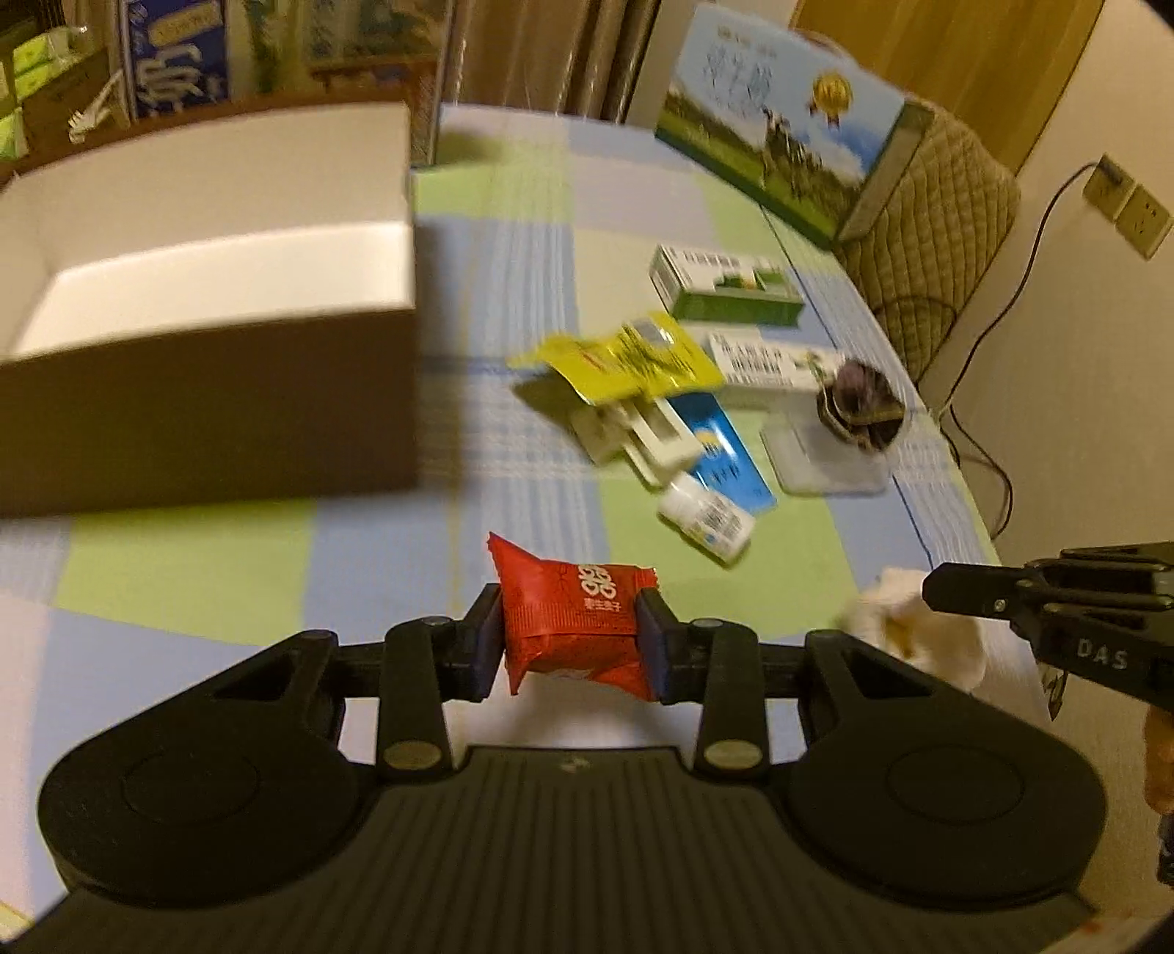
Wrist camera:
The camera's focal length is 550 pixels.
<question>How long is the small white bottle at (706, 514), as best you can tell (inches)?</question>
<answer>I'd guess 1.9 inches.</answer>
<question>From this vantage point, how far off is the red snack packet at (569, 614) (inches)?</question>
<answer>Around 5.3 inches.</answer>
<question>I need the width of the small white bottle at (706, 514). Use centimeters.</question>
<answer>2.7 centimeters or so.</answer>
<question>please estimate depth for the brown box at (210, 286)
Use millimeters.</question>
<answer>Approximately 317 millimeters.</answer>
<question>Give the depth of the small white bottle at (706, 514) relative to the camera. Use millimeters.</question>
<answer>About 269 millimeters.</answer>
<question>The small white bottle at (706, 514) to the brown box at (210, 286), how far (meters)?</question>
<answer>My estimate is 0.367 meters.</answer>
